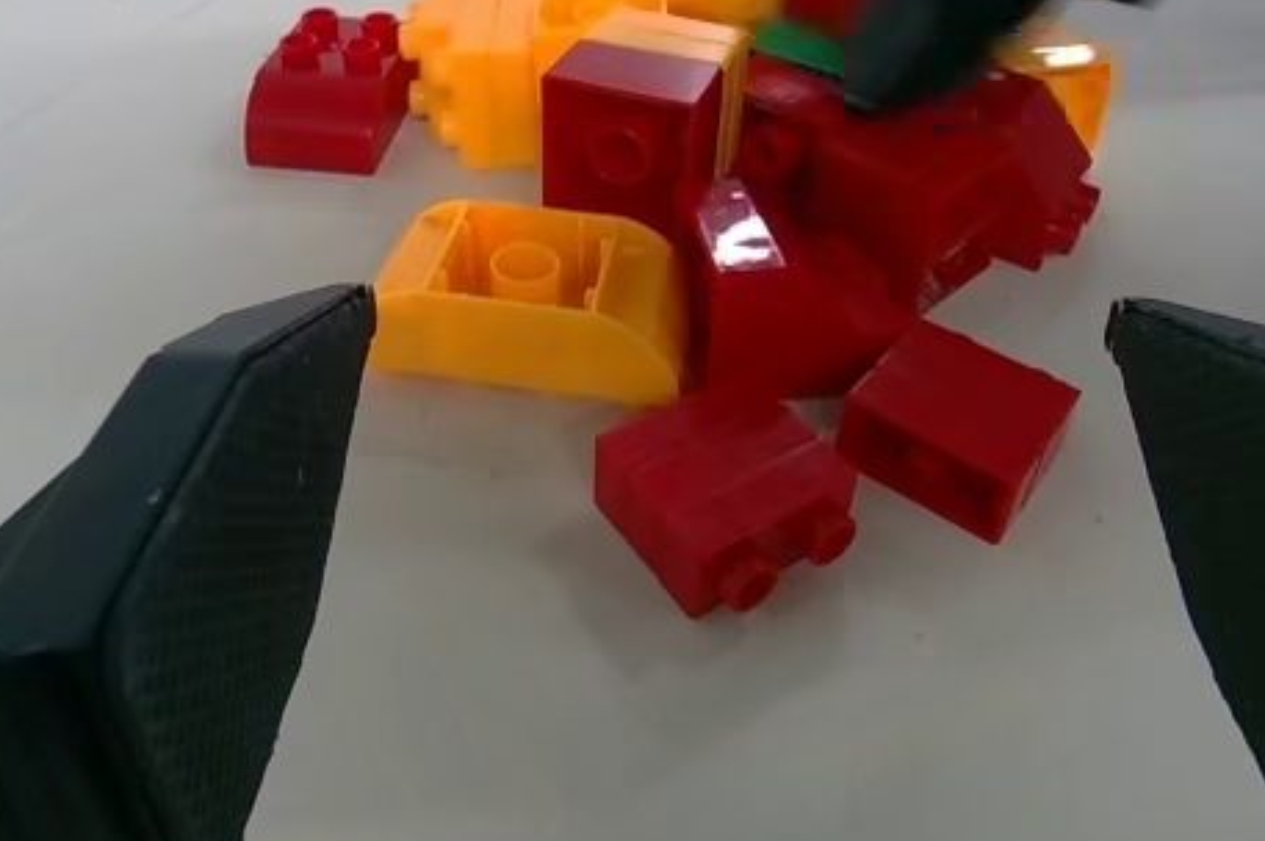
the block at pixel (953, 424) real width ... 3 centimeters
